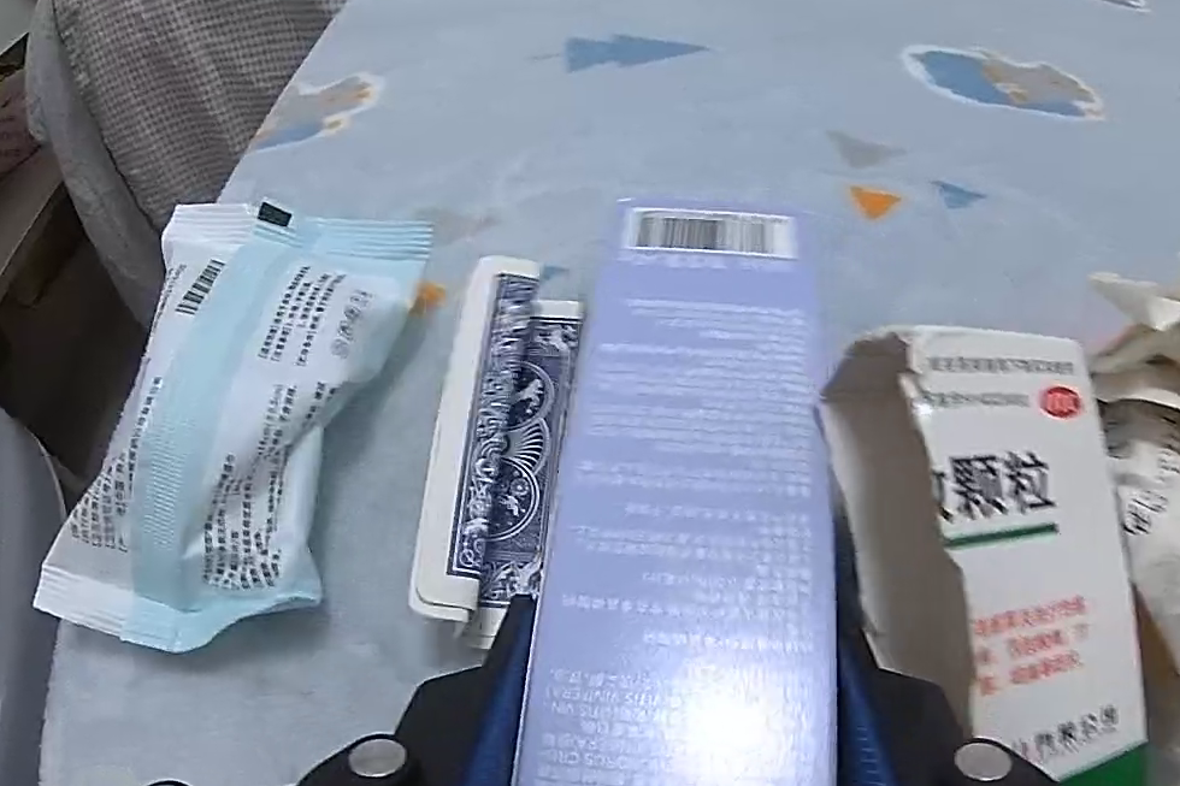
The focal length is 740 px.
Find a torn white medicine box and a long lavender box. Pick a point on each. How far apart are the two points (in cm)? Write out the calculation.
Torn white medicine box: at (1013, 541), depth: about 9.5 cm
Long lavender box: at (689, 591), depth: about 10.6 cm
Offset across the image: about 4.6 cm
Depth offset = 10.6 - 9.5 = 1.1 cm
Total distance = sqrt(offset across the image^2 + depth offset^2) = sqrt(4.6^2 + 1.1^2) = 4.7 cm
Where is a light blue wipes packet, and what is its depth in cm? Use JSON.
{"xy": [230, 424], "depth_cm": 12.7}
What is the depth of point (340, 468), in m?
0.155
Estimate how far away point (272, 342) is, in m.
0.138
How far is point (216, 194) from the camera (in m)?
0.500
